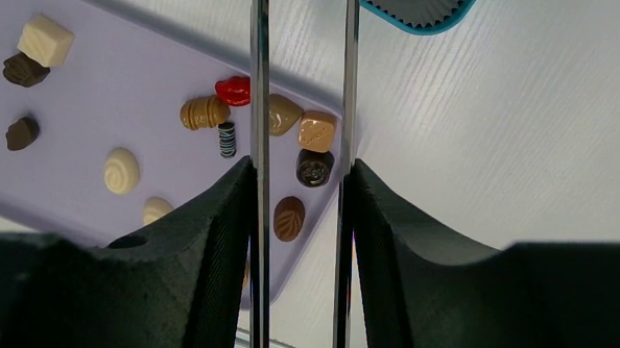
Input: How far past the fingertips, in the pointing direction, is the cream square at (47,42)? Give it in meters.
Output: 0.126 m
Input: Gripper needs to go left or right to reach the cream square at (47,42)?
Output: left
Input: left or right for the rounded tan chocolate at (290,209)
Output: left
Input: Tell me the along-axis distance from the gripper's tips to the rounded tan chocolate at (290,209). Give it in meters.
Output: 0.061 m
